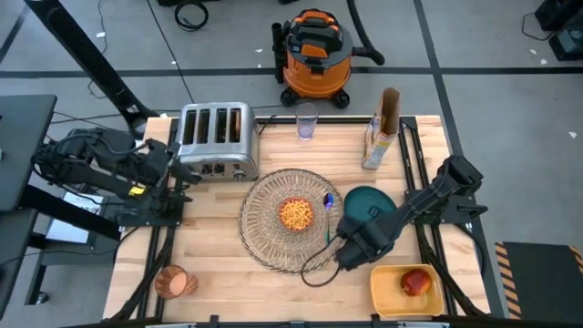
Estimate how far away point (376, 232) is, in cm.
63.3
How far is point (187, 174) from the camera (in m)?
0.672
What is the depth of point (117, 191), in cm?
84.0
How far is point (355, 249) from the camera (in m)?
0.684
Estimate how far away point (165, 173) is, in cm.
65.7
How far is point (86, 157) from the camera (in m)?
0.566
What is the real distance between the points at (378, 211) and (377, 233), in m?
0.193
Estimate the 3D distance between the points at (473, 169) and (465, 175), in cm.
2.5
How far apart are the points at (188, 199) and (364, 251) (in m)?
0.420
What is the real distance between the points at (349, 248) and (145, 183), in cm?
48.7
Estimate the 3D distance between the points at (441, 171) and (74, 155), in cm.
78.3
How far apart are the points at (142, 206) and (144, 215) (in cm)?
2.9
